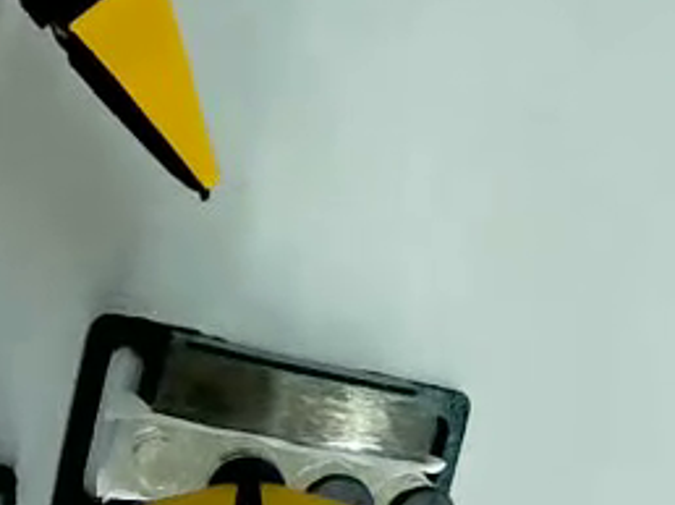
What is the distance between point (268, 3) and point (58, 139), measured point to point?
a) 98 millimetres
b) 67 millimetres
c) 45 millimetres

a

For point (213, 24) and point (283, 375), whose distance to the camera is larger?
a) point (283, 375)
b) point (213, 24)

b

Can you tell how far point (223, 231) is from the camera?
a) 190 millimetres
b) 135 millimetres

a

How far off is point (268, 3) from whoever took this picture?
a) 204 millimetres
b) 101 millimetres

a

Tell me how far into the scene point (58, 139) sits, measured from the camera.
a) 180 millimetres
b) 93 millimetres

a

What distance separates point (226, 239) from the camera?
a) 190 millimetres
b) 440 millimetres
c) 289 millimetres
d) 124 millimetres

a

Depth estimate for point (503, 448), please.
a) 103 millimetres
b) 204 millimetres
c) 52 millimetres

b

